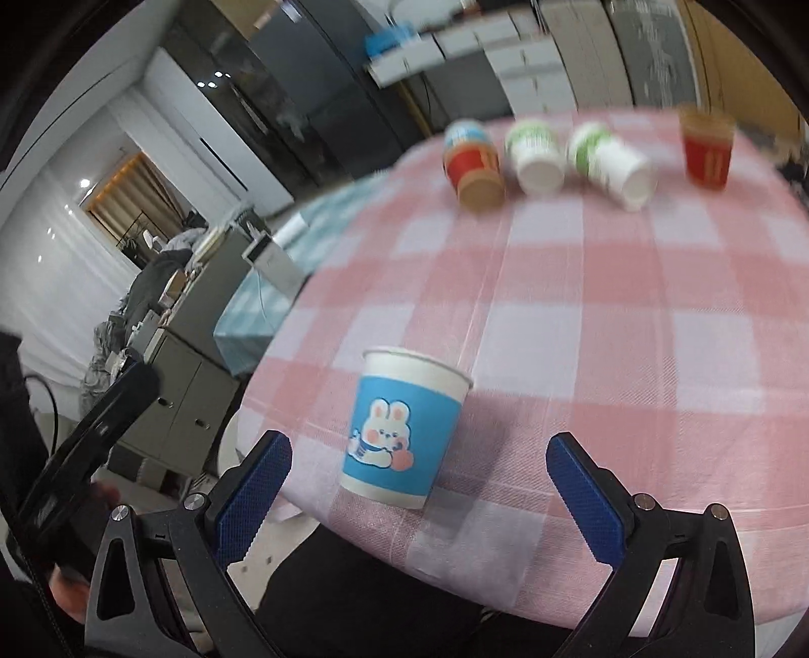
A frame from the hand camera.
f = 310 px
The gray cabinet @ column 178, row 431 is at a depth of 86.8 cm.
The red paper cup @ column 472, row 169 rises 6.2 cm from the work surface.
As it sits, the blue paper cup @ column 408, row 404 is 8.1 cm tall.
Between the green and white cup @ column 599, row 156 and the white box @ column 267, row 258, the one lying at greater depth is the white box.
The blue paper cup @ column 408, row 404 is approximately 5.5 cm in width.
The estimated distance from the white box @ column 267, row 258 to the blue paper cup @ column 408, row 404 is 56.1 cm.
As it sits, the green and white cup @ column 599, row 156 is 6.6 cm tall.
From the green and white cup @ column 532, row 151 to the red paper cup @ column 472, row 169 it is 7.1 cm.
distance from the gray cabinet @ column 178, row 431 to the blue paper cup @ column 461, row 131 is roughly 123.4 cm
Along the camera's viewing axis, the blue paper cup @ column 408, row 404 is 15.4 cm out.
